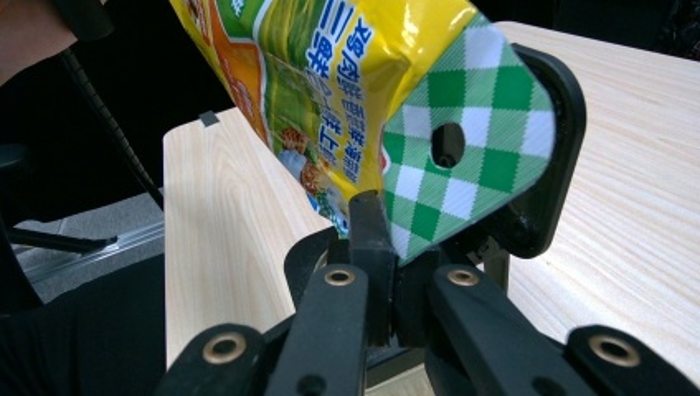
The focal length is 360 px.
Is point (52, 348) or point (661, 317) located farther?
point (52, 348)

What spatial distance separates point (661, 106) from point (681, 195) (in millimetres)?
141

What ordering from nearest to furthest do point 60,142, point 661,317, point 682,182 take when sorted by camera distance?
point 661,317 < point 682,182 < point 60,142

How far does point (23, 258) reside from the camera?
1305 mm

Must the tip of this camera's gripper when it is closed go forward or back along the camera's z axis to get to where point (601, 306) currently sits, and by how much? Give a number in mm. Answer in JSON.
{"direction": "forward", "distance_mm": 96}

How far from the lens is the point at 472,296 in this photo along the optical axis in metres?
0.07

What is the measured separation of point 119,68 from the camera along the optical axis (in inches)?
40.73

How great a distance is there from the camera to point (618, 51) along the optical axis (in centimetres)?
45.6

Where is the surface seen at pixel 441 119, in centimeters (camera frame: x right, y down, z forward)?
(1.8, -1.5, 7.1)

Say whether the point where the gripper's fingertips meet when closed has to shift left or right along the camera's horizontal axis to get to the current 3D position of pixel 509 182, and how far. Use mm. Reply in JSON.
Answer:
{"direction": "right", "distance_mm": 19}

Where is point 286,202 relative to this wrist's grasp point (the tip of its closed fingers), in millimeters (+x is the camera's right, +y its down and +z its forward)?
(-68, -2, 222)

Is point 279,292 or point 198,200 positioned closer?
point 279,292

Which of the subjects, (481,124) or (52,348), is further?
(52,348)

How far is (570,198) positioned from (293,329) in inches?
11.21

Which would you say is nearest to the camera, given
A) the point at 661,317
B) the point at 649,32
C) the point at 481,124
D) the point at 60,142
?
the point at 481,124

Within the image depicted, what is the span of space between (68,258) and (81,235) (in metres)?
0.12

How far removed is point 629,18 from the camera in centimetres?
122.3

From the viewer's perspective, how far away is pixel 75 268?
1228mm

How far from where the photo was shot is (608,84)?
399mm

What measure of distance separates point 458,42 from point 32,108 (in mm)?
1341

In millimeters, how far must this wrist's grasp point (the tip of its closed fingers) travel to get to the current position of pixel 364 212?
21

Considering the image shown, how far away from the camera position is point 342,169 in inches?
5.10

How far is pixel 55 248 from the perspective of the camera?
1205 mm

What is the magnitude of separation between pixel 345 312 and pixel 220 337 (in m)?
0.02

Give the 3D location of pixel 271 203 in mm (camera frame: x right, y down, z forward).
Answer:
(-73, 6, 335)

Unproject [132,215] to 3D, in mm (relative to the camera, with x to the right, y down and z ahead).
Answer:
(-860, 71, 1417)

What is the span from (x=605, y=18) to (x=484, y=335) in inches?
63.73
